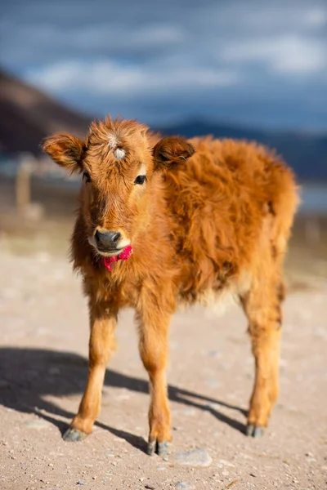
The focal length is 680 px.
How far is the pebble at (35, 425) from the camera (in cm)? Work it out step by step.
Edges: (24, 424), (49, 424)
Actual size: about 21.4 cm
Apparent size = 49 - 24 = 25 px
Depth = focal length * actual size / apparent size = 680 * 21.4 / 25 = 582.1 cm
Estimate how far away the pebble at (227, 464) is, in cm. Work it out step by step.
Edges: (218, 460), (235, 466)
Actual size: about 14.7 cm
Apparent size = sqrt((235 - 218)^2 + (466 - 460)^2) = 18 px
Depth = focal length * actual size / apparent size = 680 * 14.7 / 18 = 555.3 cm
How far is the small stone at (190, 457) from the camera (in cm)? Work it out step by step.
Edges: (173, 457), (211, 457)
Actual size: about 31.2 cm
Apparent size = 211 - 173 = 38 px
Depth = focal length * actual size / apparent size = 680 * 31.2 / 38 = 558.3 cm
